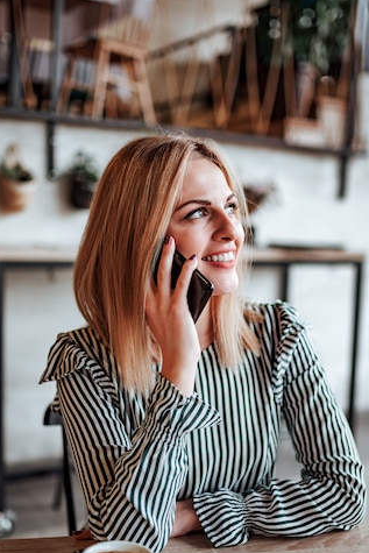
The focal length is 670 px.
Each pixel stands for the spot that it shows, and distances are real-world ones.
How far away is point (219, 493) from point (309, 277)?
128 inches

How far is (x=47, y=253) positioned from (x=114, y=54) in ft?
8.04

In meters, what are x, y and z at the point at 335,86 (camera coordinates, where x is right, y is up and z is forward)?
(1.07, 1.34, 4.75)

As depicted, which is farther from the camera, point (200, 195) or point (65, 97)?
point (65, 97)

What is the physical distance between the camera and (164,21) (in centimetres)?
774

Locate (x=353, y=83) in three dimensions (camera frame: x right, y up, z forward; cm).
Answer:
(108, 124, 432)

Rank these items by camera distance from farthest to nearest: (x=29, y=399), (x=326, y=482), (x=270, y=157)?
(x=270, y=157) → (x=29, y=399) → (x=326, y=482)

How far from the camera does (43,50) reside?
15.0 feet

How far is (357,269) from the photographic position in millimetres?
3582

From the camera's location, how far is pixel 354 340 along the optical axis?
3.64 m

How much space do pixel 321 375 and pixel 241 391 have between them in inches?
6.3

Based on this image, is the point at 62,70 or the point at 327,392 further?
the point at 62,70

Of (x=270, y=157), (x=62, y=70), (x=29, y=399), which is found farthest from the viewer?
(x=62, y=70)

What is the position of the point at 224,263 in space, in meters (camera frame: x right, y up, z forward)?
(0.07, 0.02, 1.24)

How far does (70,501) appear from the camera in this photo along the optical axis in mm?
1351

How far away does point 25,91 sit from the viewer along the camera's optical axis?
4238 millimetres

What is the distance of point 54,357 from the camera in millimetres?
1231

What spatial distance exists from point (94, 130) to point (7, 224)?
661 millimetres

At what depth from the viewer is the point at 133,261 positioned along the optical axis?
1215mm

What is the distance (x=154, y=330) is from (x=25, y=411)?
2388mm

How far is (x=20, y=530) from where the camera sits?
8.62ft

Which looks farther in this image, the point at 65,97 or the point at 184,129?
the point at 65,97

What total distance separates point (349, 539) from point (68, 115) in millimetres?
2713
